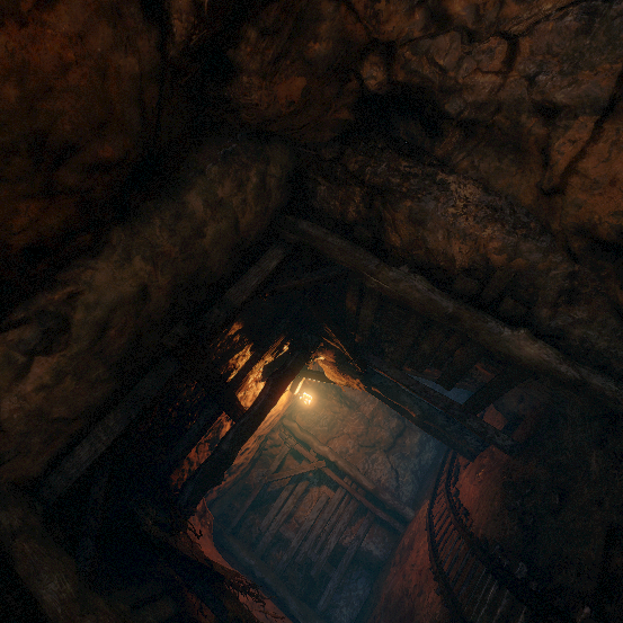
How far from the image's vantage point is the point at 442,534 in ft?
22.3

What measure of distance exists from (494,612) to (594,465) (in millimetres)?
1821

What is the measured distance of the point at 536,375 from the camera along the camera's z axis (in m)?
4.41

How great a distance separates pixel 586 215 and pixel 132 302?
439 cm

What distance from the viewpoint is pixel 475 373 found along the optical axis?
6.54 metres

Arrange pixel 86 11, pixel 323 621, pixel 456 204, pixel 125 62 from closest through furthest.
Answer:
pixel 86 11 < pixel 125 62 < pixel 456 204 < pixel 323 621

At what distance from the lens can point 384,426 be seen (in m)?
12.2

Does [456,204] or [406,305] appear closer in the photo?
[456,204]

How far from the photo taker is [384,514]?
34.0 ft

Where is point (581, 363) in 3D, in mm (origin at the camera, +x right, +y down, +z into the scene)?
(2703, 511, 3677)

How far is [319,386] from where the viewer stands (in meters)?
11.9

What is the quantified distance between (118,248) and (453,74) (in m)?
3.77

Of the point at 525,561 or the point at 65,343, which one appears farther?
the point at 525,561

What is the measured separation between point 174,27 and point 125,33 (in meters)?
0.46

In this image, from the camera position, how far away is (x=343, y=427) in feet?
39.8

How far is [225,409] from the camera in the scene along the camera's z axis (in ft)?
18.8

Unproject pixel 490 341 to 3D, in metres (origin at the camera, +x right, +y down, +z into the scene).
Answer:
(1.91, 0.32, 3.89)

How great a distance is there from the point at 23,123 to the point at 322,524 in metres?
11.1

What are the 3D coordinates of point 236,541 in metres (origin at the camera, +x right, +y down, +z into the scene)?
(-2.09, 6.31, 10.14)

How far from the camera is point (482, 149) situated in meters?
4.00

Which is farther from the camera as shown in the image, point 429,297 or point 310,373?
point 310,373

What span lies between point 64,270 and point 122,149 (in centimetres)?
128

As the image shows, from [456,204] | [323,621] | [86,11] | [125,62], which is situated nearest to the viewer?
[86,11]
